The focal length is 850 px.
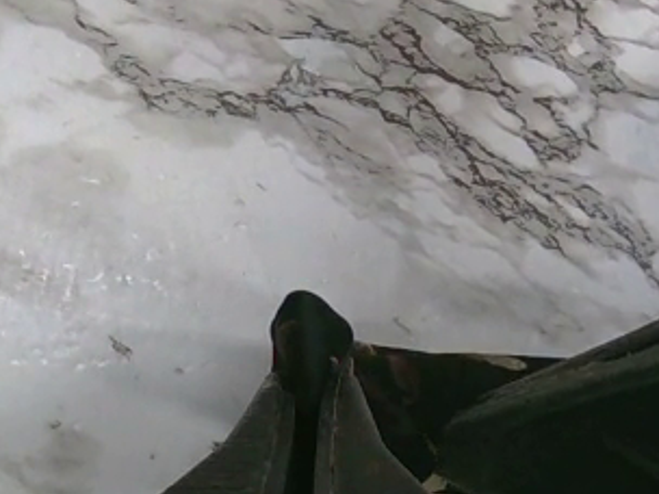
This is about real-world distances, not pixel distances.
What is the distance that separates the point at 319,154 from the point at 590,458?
0.341 ft

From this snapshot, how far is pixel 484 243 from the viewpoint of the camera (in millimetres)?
228

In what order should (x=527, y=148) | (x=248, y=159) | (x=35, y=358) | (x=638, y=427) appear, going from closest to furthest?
(x=638, y=427) → (x=35, y=358) → (x=248, y=159) → (x=527, y=148)

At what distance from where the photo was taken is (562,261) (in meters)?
0.234

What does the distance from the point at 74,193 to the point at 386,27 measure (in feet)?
0.302

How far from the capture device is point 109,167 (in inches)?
7.98

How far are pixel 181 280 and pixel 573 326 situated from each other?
10.7 centimetres

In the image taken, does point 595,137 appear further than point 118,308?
Yes

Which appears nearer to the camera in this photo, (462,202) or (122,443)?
(122,443)

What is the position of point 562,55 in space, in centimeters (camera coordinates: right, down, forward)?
(6.7, -5.5, 24.3)

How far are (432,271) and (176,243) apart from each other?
0.217ft

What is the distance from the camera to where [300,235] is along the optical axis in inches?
8.40

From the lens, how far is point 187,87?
0.211 m

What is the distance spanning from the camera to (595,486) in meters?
0.151

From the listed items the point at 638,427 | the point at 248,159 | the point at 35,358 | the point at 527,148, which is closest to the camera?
the point at 638,427

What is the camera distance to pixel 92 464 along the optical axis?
0.192m

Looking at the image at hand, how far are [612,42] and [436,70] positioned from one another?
58 mm

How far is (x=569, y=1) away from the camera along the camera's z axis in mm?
246

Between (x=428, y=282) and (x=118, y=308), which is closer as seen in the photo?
(x=118, y=308)

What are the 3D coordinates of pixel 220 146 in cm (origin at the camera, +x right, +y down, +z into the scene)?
(-2.7, -2.5, 21.1)

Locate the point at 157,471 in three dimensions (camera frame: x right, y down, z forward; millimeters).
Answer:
(-40, 52, 196)

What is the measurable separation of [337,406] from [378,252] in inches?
3.77

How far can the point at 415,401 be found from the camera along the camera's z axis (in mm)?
198
